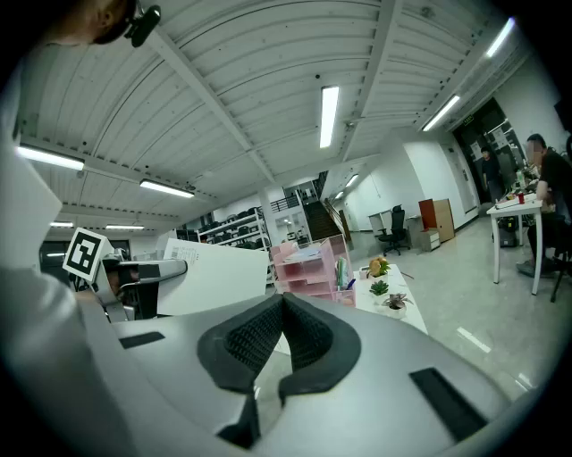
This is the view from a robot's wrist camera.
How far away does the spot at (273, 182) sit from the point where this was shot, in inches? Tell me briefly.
The spot at (273, 182) sits 143.0 inches from the camera.

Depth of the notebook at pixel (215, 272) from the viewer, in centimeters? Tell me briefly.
The distance between the lens and the notebook at pixel (215, 272) is 21.6 centimeters.

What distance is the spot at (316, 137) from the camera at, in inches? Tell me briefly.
The spot at (316, 137) appears at a camera distance of 96.2 inches.

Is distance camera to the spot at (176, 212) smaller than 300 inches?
yes

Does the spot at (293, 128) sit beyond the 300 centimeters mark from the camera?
no

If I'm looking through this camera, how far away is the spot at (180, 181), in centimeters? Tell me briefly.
Along the camera's viewing axis, the spot at (180, 181) is 253.5 centimeters out.

